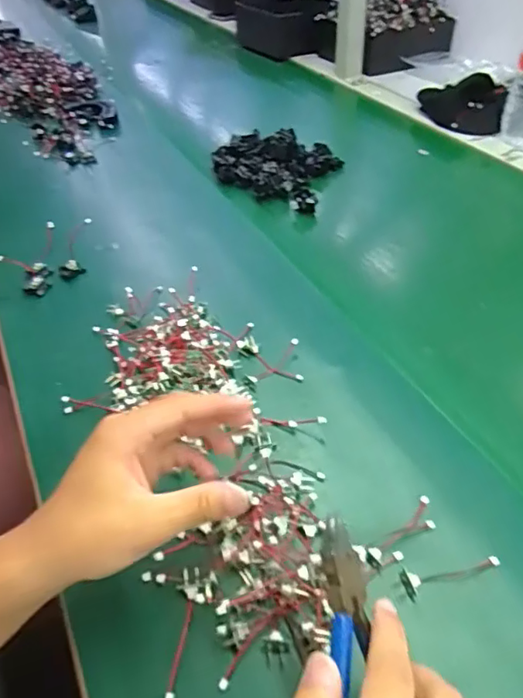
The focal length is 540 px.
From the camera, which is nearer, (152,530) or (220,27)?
(152,530)

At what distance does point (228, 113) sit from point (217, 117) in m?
0.032

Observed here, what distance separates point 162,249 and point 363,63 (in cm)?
68.8

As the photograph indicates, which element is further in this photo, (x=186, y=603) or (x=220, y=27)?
(x=220, y=27)

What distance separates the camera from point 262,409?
1.468ft

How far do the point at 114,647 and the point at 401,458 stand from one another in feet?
0.729

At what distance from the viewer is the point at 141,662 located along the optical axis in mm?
328

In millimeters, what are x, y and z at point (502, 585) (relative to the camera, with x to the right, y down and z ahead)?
(146, 140, 344)

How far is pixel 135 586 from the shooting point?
0.357 m

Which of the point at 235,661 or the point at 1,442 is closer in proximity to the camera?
the point at 235,661

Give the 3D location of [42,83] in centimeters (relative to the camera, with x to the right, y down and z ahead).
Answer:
(-40.1, -48.7, 93.6)

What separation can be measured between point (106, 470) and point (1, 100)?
0.918 m

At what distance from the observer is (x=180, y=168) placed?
0.763 m

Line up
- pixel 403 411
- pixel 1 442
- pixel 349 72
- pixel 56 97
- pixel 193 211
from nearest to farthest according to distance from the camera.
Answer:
pixel 403 411
pixel 1 442
pixel 193 211
pixel 56 97
pixel 349 72

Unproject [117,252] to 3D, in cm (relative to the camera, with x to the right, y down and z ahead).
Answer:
(-16.9, -11.4, 62.3)

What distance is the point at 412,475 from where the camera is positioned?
0.398 meters

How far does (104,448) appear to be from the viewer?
302 mm

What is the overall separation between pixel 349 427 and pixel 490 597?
0.143 m

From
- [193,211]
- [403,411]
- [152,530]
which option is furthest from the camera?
[193,211]

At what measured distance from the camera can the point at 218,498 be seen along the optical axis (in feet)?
1.018

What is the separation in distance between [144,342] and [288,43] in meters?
0.956

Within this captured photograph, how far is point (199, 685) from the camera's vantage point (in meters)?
0.319

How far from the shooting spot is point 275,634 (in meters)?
0.331
